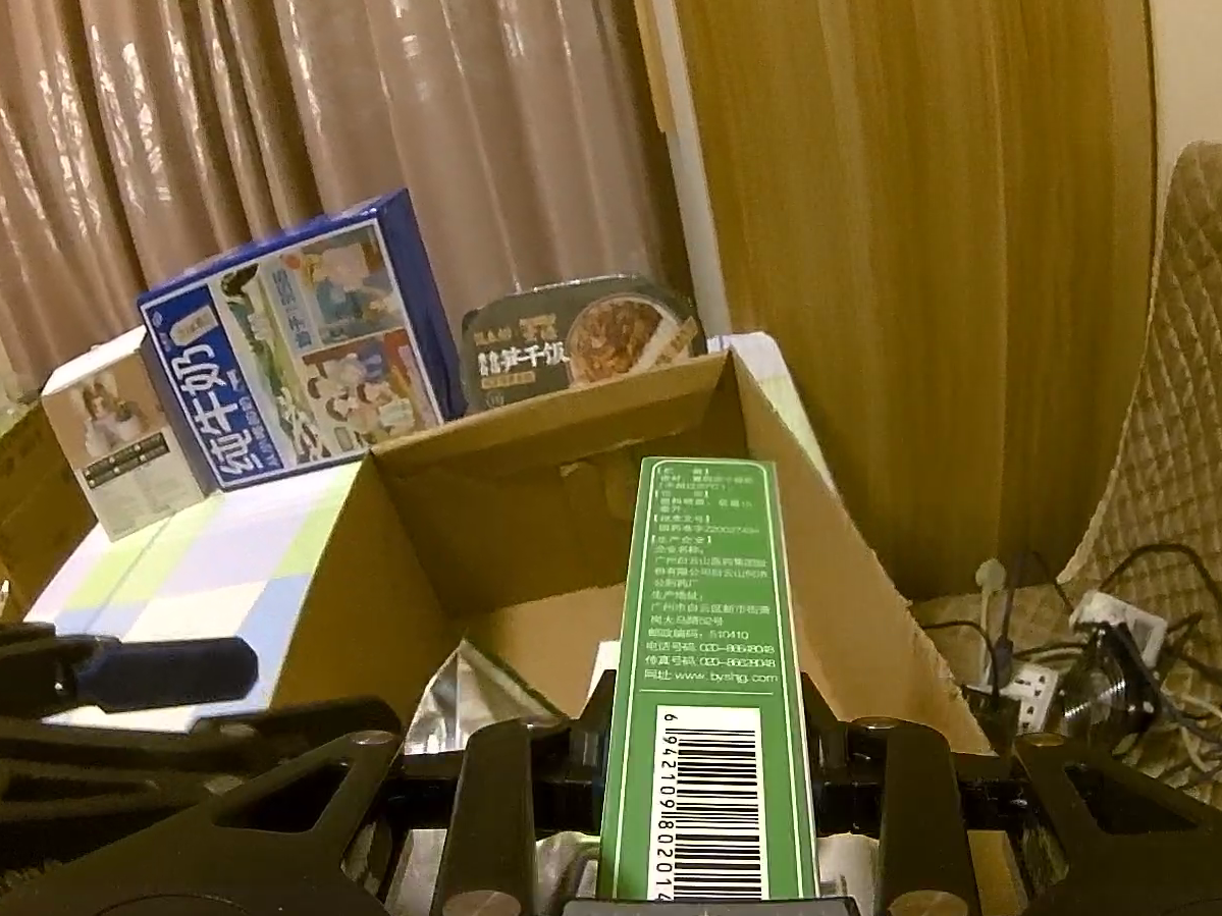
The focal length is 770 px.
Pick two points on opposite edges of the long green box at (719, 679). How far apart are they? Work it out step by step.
Real size ≈ 2.6 cm
Endpoints: (618, 679), (799, 679)
Size in the image = 799 − 618 = 181 px
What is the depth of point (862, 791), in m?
0.093
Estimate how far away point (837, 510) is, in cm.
26.4
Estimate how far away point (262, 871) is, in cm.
5.5
